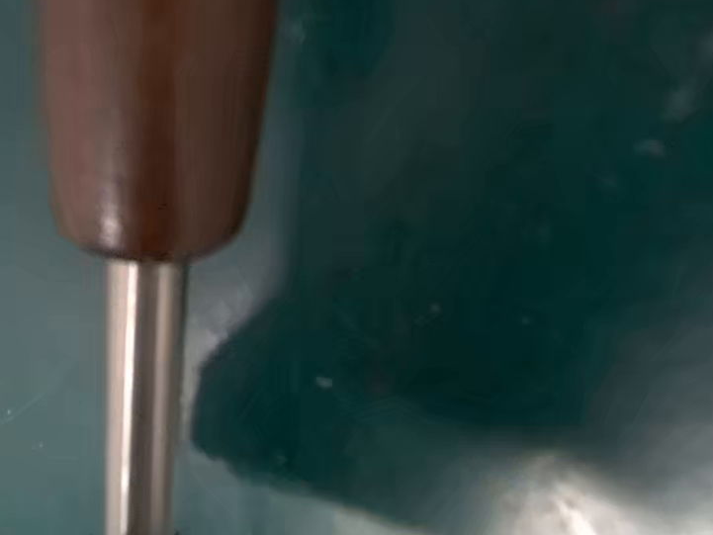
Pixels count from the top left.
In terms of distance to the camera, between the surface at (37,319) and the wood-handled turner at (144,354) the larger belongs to the surface at (37,319).
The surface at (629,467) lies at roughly 9.1 cm from the camera.
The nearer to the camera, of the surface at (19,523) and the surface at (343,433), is the surface at (343,433).
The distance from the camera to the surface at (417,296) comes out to 8.9 cm.
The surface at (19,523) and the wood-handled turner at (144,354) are 8.3 cm apart.
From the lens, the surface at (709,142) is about 7.7 cm away.
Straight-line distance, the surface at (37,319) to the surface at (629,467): 8.3 cm.
